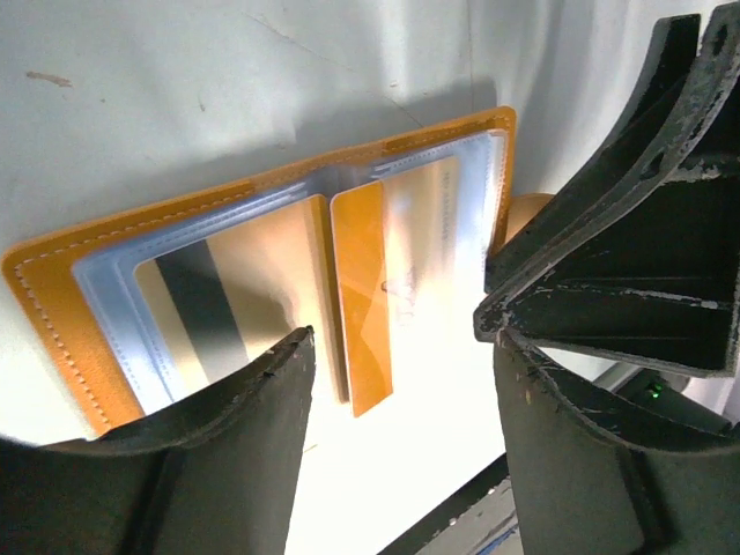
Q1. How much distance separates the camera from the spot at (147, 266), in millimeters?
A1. 128 mm

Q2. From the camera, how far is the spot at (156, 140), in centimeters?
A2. 12.2 cm

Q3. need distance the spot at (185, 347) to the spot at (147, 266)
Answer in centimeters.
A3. 2.7 cm

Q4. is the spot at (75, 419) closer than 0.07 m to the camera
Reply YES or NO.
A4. NO

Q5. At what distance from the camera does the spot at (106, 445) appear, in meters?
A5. 0.066 m

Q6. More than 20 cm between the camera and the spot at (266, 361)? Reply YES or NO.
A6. NO

